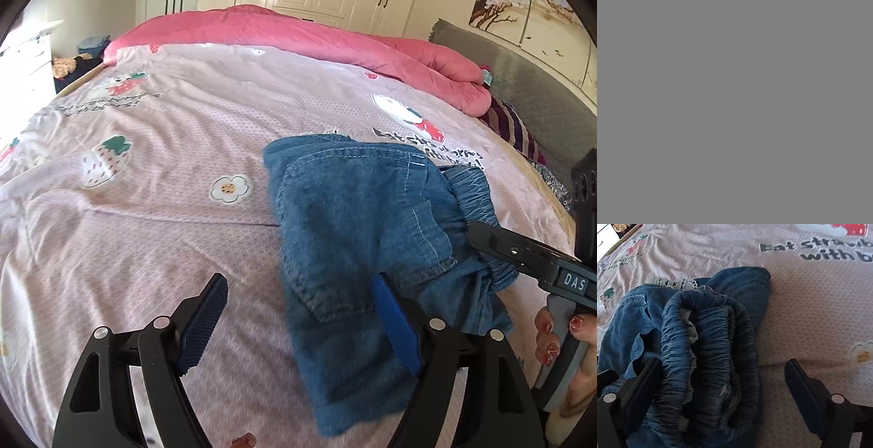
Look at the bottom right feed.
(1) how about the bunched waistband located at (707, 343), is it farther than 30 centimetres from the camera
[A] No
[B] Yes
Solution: [A] No
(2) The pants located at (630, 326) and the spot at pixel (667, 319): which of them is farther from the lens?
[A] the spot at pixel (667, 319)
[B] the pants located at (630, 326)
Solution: [B] the pants located at (630, 326)
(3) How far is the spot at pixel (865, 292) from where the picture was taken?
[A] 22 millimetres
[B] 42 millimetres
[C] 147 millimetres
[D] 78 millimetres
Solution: [C] 147 millimetres
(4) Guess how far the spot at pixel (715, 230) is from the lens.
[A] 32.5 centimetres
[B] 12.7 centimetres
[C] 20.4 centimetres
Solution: [A] 32.5 centimetres
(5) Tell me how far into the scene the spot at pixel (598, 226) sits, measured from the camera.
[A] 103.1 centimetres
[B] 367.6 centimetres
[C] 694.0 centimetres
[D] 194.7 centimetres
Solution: [A] 103.1 centimetres
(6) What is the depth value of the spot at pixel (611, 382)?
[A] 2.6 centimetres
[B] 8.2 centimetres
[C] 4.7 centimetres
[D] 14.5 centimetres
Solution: [D] 14.5 centimetres
